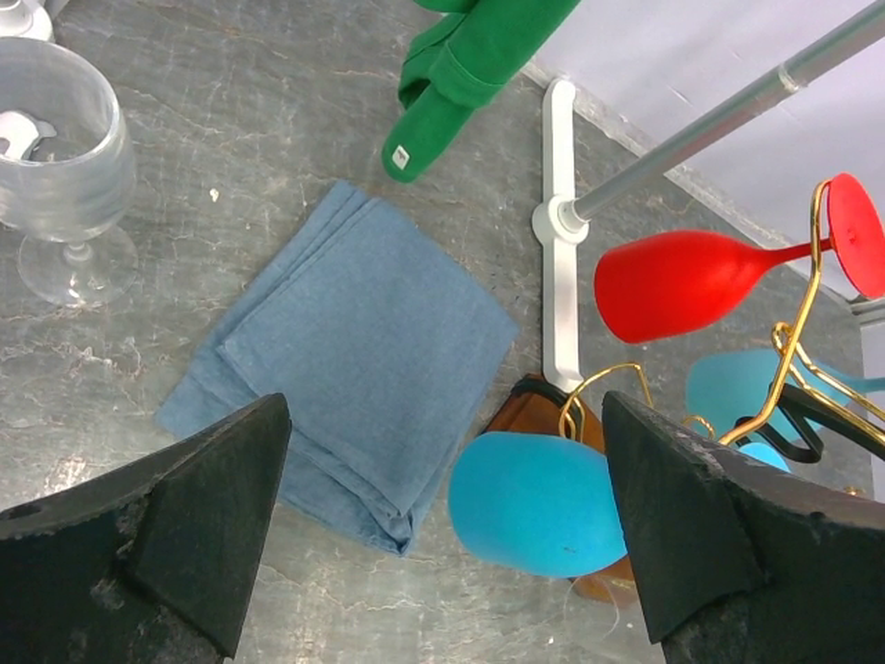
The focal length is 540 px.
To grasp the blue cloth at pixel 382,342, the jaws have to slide left.
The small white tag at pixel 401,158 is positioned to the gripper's left.
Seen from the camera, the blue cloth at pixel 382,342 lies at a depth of 0.437 m.
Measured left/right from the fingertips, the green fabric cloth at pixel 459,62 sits 0.009 m right.
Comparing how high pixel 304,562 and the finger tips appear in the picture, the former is lower.
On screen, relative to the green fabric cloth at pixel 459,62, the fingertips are lower.
